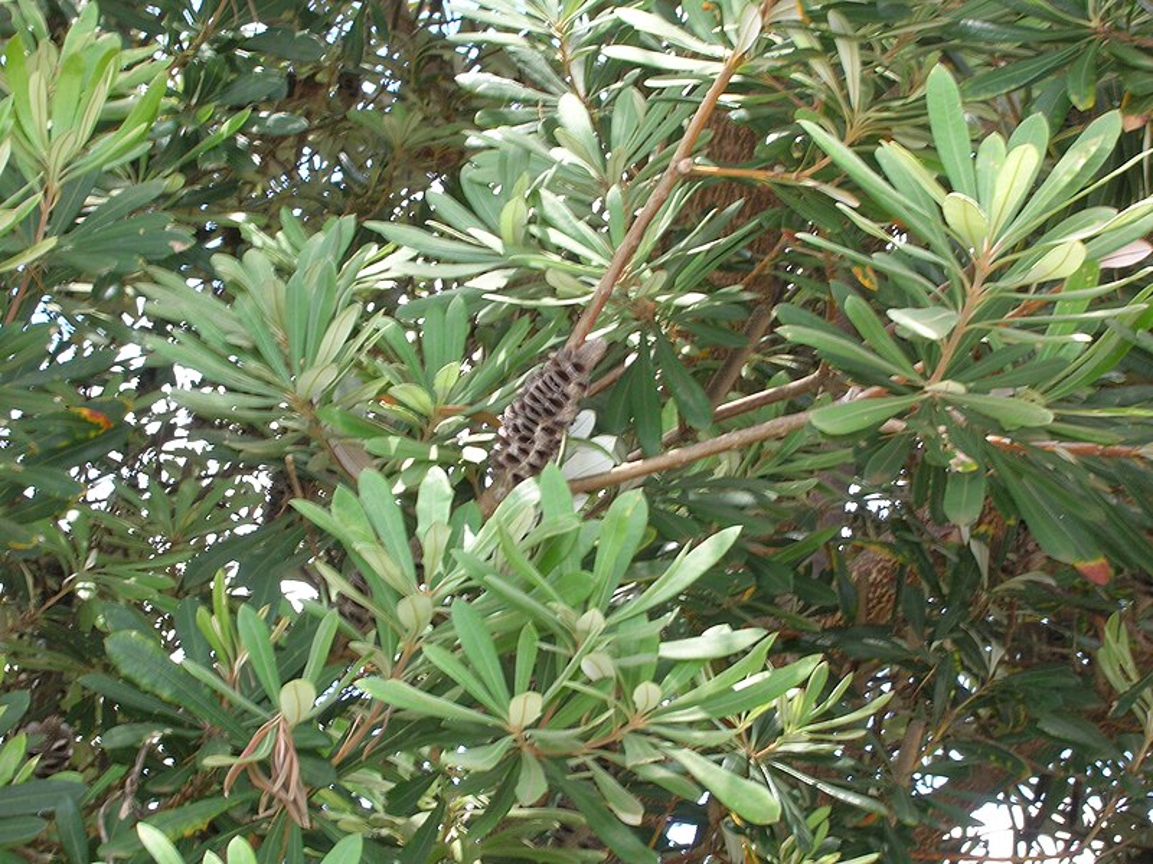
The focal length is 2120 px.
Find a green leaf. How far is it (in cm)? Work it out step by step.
Position in the image: (421, 702)
Endpoints: (356, 681), (499, 725)
Size in the image = √((499 - 356)² + (725 - 681)²) = 150 px
Physical size ≈ 7.7 cm
Depth = focal length · physical size / size in the image = 2120 · 7.7 / 150 = 108.8 cm
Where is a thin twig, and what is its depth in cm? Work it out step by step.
Position in the image: (711, 447)
Endpoints: (572, 490), (887, 392)
Size in the image = √((887 - 572)² + (490 - 392)²) = 330 px
Physical size ≈ 20.2 cm
Depth = focal length · physical size / size in the image = 2120 · 20.2 / 330 = 129.8 cm
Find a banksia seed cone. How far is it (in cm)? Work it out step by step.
Position in the image: (542, 416)
Endpoints: (492, 497), (595, 339)
Size in the image = √((595 - 492)² + (497 - 339)²) = 189 px
Physical size ≈ 11.6 cm
Depth = focal length · physical size / size in the image = 2120 · 11.6 / 189 = 130.1 cm
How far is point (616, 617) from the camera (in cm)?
114.3
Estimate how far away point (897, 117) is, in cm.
139.7
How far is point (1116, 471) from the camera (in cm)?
133.6
